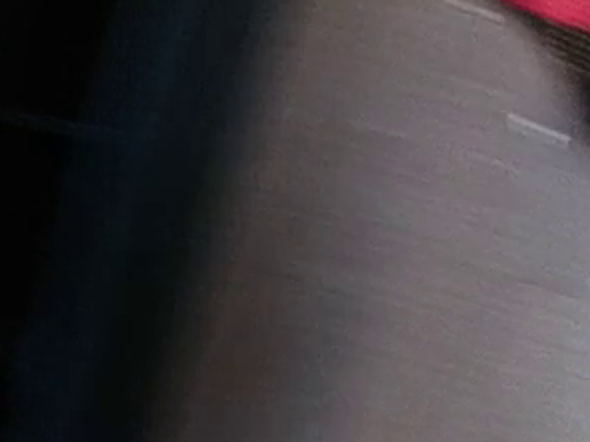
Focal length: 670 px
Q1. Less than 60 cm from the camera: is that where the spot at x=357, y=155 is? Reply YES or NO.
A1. YES.

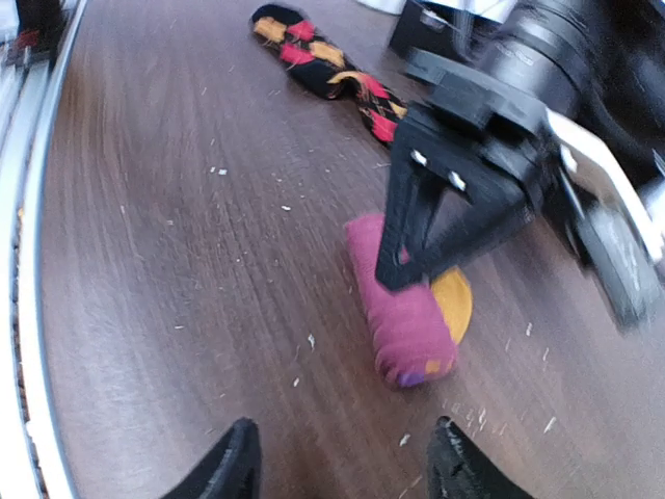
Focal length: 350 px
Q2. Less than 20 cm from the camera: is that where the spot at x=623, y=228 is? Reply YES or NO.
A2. YES.

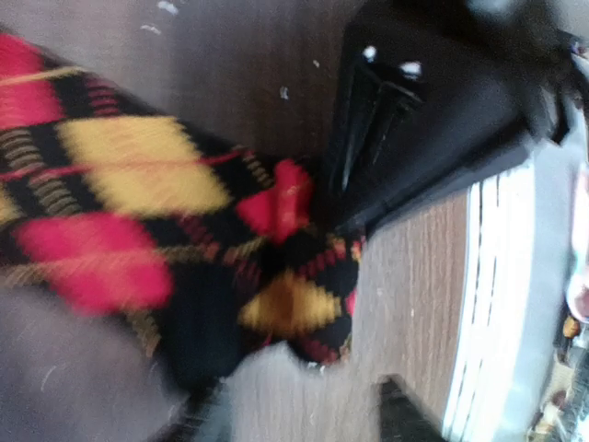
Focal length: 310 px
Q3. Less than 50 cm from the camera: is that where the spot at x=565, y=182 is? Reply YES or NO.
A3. YES.

